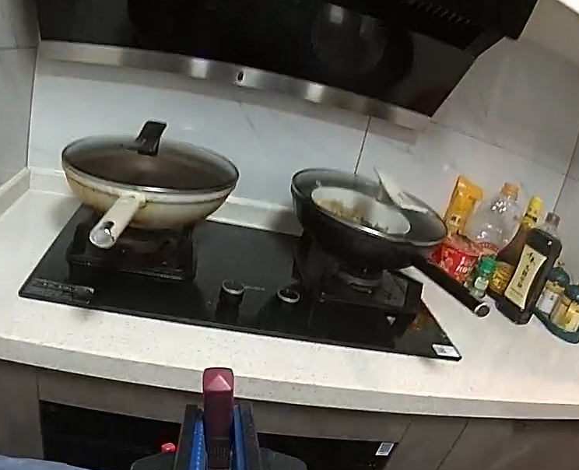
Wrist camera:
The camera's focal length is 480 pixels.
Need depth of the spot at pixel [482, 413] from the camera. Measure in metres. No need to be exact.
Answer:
0.73 metres.
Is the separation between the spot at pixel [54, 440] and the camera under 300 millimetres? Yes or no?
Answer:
No.
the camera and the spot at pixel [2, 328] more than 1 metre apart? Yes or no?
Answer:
No.
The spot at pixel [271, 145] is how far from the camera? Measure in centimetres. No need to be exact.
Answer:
111 centimetres.
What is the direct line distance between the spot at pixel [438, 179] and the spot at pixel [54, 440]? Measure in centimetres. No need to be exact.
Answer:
105 centimetres.
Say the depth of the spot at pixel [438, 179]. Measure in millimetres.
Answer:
1200 millimetres.
